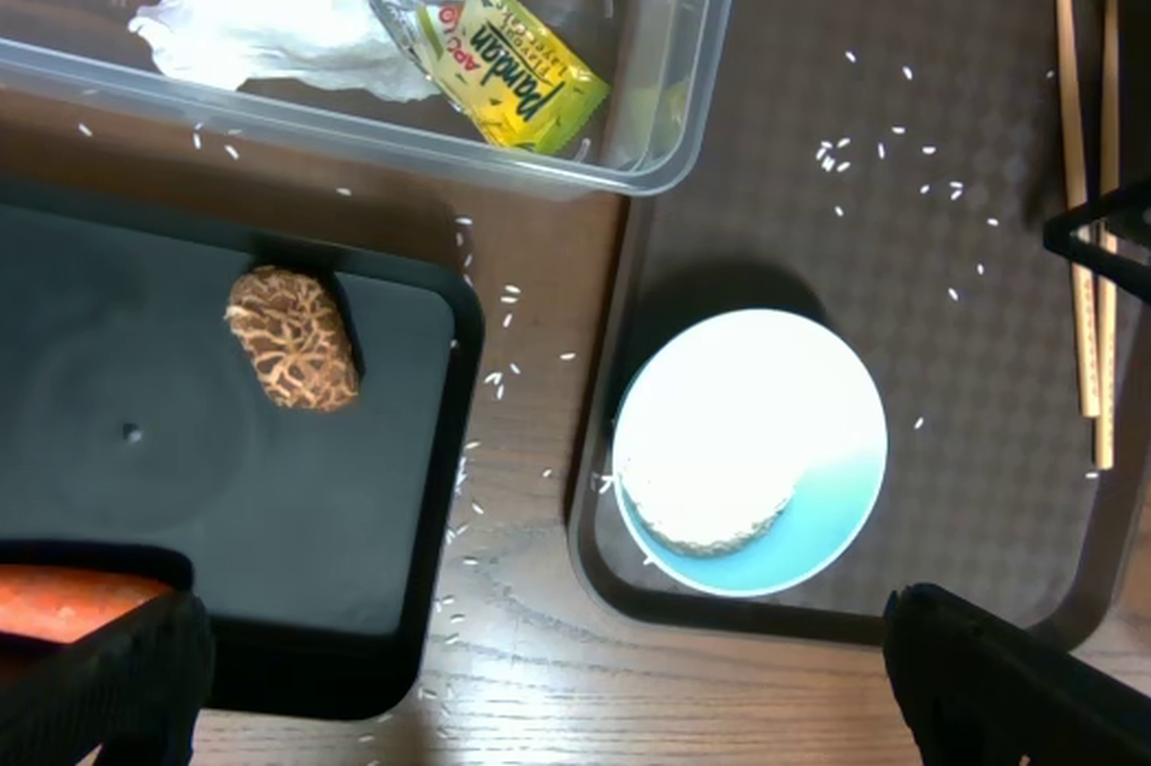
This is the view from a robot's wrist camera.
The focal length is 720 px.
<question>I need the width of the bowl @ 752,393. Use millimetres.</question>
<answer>I'd put it at 116 mm.</answer>
